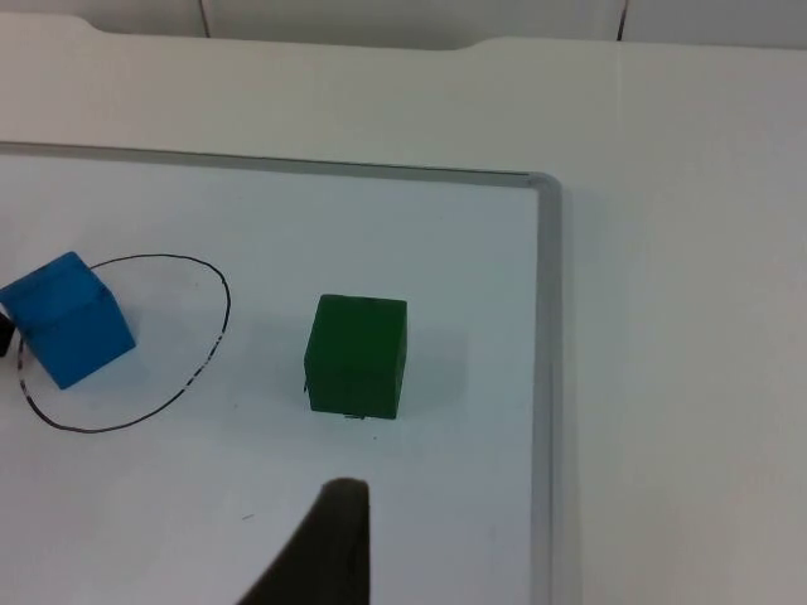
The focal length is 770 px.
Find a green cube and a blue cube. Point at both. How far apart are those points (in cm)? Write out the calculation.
Green cube: pixel (357, 356), depth ~ 39.4 cm
Blue cube: pixel (69, 318), depth ~ 42.5 cm
Difference in the image plane ~ 16.0 cm
Depth difference = 42.5 - 39.4 = 3.1 cm
Total distance = sqrt(difference in the image plane**2 + depth difference**2) = sqrt(16.0**2 + 3.1**2) = 16.3 cm
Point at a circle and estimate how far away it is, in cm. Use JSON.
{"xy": [214, 347], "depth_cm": 46.8}
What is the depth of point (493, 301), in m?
0.486
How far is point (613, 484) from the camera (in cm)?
39.9
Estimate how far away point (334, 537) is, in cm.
9.6
